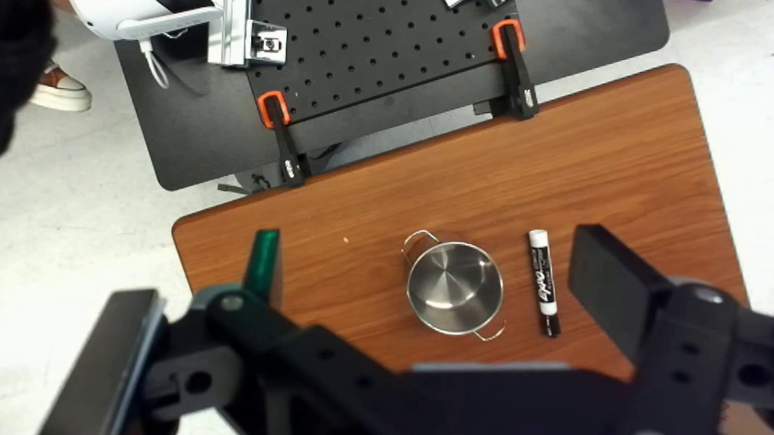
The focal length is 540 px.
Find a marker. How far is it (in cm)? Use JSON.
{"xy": [545, 282], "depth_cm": 60.6}
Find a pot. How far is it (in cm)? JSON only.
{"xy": [455, 289], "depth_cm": 61.7}
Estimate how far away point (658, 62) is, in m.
1.373
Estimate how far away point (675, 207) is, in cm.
59.9
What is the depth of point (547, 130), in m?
0.600
